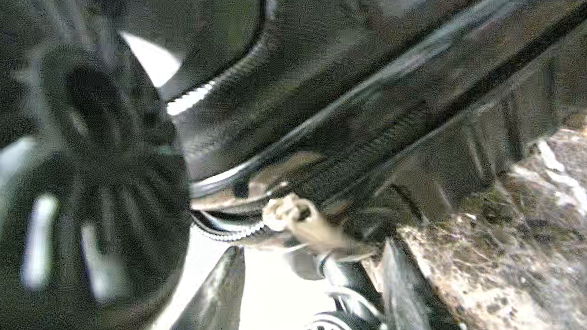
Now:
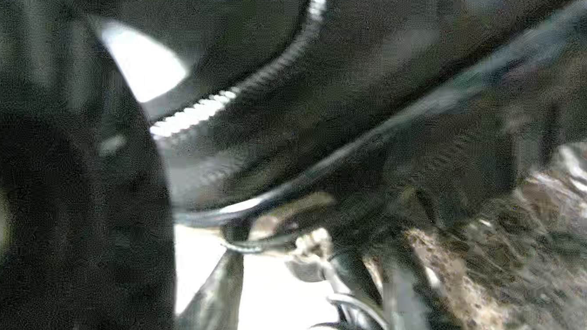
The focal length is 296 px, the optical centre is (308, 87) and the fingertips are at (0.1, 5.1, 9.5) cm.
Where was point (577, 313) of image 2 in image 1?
[552, 293]
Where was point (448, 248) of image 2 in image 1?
[437, 241]
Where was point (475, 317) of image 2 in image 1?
[462, 303]
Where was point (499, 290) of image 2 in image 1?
[484, 276]
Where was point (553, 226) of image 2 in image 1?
[531, 215]
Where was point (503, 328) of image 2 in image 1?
[487, 310]
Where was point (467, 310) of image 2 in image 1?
[456, 297]
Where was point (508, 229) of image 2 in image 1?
[491, 220]
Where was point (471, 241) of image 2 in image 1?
[458, 234]
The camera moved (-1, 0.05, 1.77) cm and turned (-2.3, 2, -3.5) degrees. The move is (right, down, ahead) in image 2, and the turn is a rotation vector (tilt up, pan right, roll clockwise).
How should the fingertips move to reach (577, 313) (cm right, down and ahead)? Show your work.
Match in image 1: (552, 293)
Lens distortion: small
Without the rotation = (552, 293) rotated by (2.3, -2, 3.5) degrees = (517, 284)
Shift in x = 517 − 577 = -60 px
Pixels from centre = 517 − 308 = 209 px
Depth = (focal length × move right − pixels from centre × move ahead) ÷ shift = (296 × (-1) − 209 × 1.77) ÷ (-60) = (-296 − 369.93) ÷ (-60) = -665.93 ÷ (-60) = 11.1 cm
Right of the camera ≈ 10.1 cm
Down from the camera ≈ 7.9 cm
From the fingertips = (right, down, depth) − fingertips = (10.1, 7.9, 11.1) − (0.1, 5.1, 9.5) = (10.0, 2.8, 1.6) cm
If I closed now, would that point be between the fingertips? no
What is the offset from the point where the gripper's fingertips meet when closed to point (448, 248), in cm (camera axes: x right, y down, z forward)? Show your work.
Match in image 1: (437, 241)
Lens distortion: small
Without the rotation = (437, 241) rotated by (2.3, -2, 3.5) degrees = (414, 231)
Shift in x = 414 − 448 = -34 px
Pixels from centre = 414 − 308 = 106 px
Depth = (focal length × move right − pixels from centre × move ahead) ÷ shift = (296 × (-1) − 106 × 1.77) ÷ (-34) = (-296 − 187.62) ÷ (-34) = -483.62 ÷ (-34) = 14.2 cm
Right of the camera ≈ 6.7 cm
Down from the camera ≈ 7.2 cm
From the fingertips = (right, down, depth) − fingertips = (6.7, 7.2, 14.2) − (0.1, 5.1, 9.5) = (6.6, 2.1, 4.7) cm
If I closed now, would that point be between the fingertips? no
